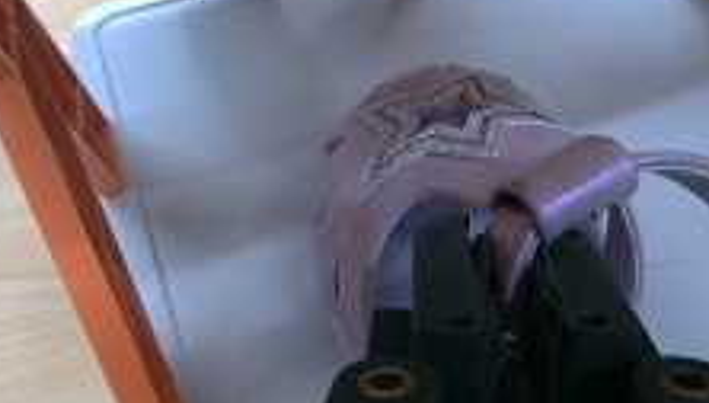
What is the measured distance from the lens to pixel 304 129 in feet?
0.748

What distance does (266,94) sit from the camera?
24.4cm

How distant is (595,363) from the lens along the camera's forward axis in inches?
2.89

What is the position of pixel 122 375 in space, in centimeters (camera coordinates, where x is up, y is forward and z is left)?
(-3.2, 13.0, 4.2)

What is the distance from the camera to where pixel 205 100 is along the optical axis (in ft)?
0.801

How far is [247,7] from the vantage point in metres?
0.287

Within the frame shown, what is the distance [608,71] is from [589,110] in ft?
0.076

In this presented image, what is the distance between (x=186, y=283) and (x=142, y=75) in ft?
0.339

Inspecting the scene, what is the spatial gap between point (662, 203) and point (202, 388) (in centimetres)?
13.2

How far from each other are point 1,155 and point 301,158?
0.356 ft

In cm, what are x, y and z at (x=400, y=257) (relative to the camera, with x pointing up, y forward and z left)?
(-1.0, 12.4, -0.9)

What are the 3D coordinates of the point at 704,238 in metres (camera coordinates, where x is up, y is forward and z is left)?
(-0.010, 0.178, -0.094)

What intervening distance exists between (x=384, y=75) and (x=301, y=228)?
7.5cm

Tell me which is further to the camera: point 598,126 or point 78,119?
point 598,126

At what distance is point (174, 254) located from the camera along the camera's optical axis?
195mm

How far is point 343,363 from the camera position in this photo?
0.537 feet

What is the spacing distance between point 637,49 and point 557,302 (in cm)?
19.2

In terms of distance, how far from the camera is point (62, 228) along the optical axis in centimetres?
12.6

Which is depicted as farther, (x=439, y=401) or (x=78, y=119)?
(x=78, y=119)

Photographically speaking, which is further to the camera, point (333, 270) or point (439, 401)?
point (333, 270)

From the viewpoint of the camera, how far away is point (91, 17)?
0.951 ft

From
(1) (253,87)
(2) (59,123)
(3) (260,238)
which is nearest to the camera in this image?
(2) (59,123)

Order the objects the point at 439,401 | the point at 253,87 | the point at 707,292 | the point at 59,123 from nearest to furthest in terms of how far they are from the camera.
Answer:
1. the point at 439,401
2. the point at 59,123
3. the point at 707,292
4. the point at 253,87
